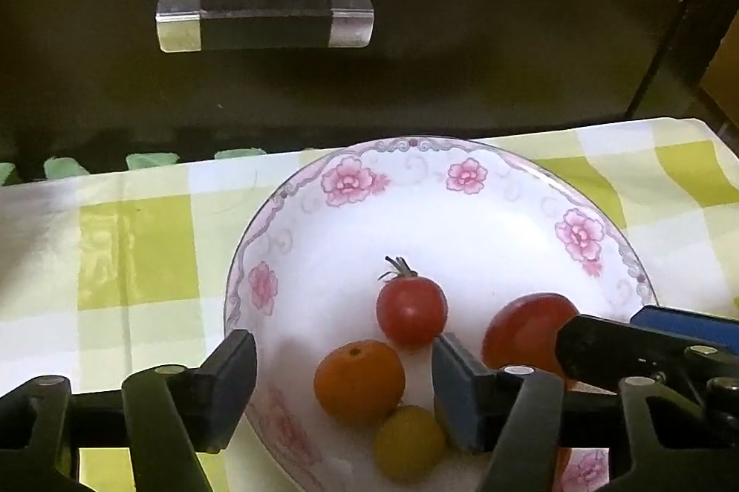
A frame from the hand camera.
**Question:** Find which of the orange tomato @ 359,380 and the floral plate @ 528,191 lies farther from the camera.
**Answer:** The floral plate is deeper.

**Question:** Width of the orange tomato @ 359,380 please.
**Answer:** Something like 1.3 inches.

